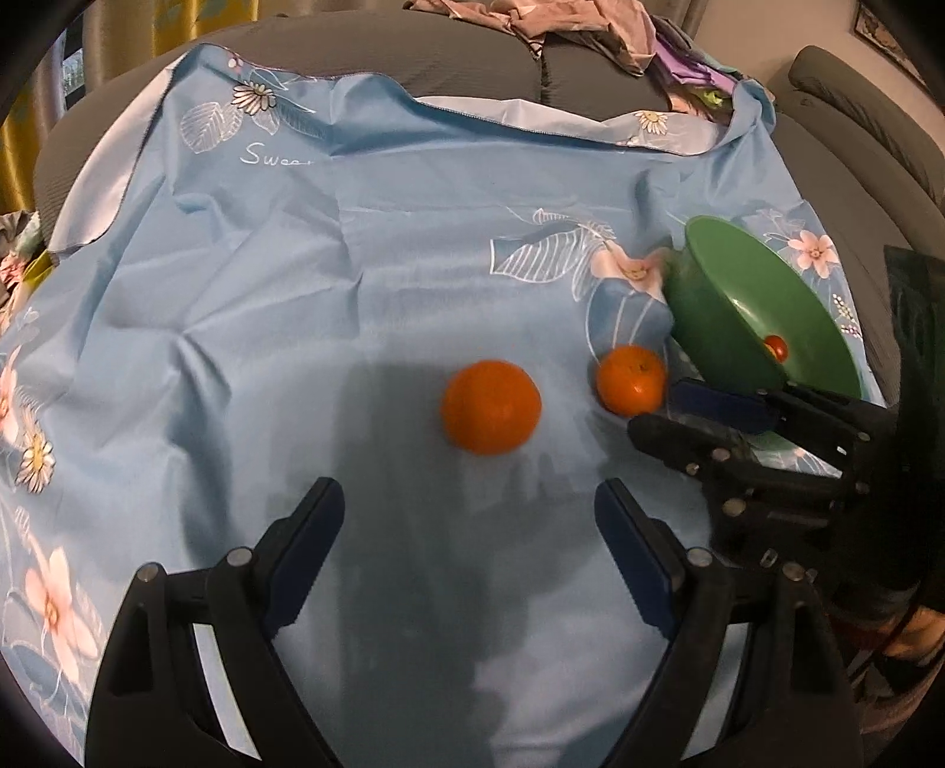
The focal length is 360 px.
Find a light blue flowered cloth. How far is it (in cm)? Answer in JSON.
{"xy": [287, 257], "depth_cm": 19.4}
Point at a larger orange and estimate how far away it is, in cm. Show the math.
Pixel: (490, 409)
Edge pixels: (440, 407), (541, 407)
Apparent size = 541 - 440 = 101 px
Real size ≈ 4.5 cm
Distance from the camera = focal length × real size / apparent size = 360 × 4.5 / 101 = 16.0 cm
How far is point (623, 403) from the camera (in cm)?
18.7
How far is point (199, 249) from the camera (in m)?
0.22
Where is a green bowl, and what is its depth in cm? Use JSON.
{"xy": [753, 281], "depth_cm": 26.4}
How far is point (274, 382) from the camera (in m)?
0.18
